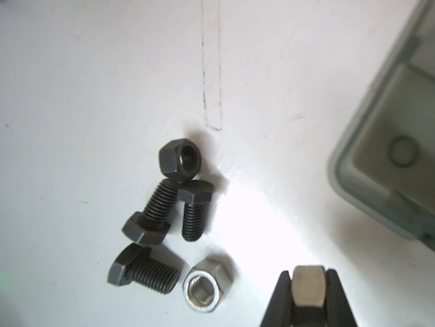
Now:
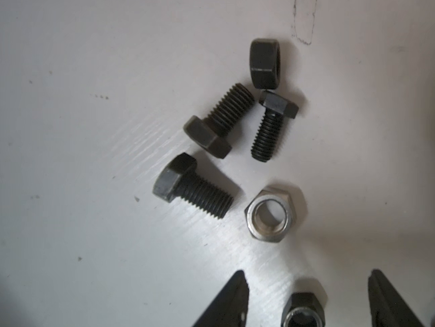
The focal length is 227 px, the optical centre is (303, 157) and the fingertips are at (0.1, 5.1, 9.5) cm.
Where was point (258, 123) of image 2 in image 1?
[183, 210]
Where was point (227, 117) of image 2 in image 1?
[156, 211]
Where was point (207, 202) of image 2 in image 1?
[151, 282]
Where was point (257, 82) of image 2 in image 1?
[173, 179]
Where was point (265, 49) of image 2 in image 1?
[168, 155]
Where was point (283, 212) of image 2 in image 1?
[212, 284]
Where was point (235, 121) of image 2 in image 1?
[164, 212]
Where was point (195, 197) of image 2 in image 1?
[142, 279]
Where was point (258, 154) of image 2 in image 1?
[187, 237]
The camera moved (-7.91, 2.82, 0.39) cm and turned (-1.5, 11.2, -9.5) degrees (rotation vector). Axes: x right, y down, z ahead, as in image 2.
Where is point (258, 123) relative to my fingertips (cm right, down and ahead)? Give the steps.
Same point in image 1: (183, 210)
Lens distortion: small
With the camera's turn undone = (183, 210) rotated by (1.5, -11.2, 9.5) degrees = (112, 184)
Shift in x = 112 - 258 = -146 px
Pixels from centre = 112 - 303 = -191 px
Depth = (focal length * move right - pixels from centre * move ahead) / shift = (227 * (-7.91) - (-191) * 0.39) / (-146) = (-1795.57 - (-74.49)) / (-146) = -1721.08 / (-146) = 11.8 cm
Right of the camera = (x - centre x) * depth / focal length = (258 - 303) * 11.8 / 227 = -2.3 cm
Down from the camera = (y - centre y) * depth / focal length = (123 - 157) * 11.8 / 227 = -1.8 cm
From the fingertips = (right, down, depth) - fingertips = (-2.3, -1.8, 11.8) - (0.1, 5.1, 9.5) = (-2.4, -6.9, 2.3) cm
Would the fingertips close on that exact spot? no
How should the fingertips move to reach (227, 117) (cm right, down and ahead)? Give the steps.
Same point in image 1: (156, 211)
Lens distortion: small
With the camera's turn undone = (156, 211) rotated by (1.5, -11.2, 9.5) degrees = (76, 180)
Shift in x = 76 - 227 = -151 px
Pixels from centre = 76 - 303 = -227 px
Depth = (focal length * move right - pixels from centre * move ahead) / shift = (227 * (-7.91) - (-227) * 0.39) / (-151) = (-1795.57 - (-88.53)) / (-151) = -1707.04 / (-151) = 11.3 cm
Right of the camera = (x - centre x) * depth / focal length = (227 - 303) * 11.3 / 227 = -3.8 cm
Down from the camera = (y - centre y) * depth / focal length = (117 - 157) * 11.3 / 227 = -2.0 cm
From the fingertips = (right, down, depth) - fingertips = (-3.8, -2.0, 11.3) - (0.1, 5.1, 9.5) = (-3.9, -7.1, 1.8) cm
Would the fingertips close on that exact spot? no
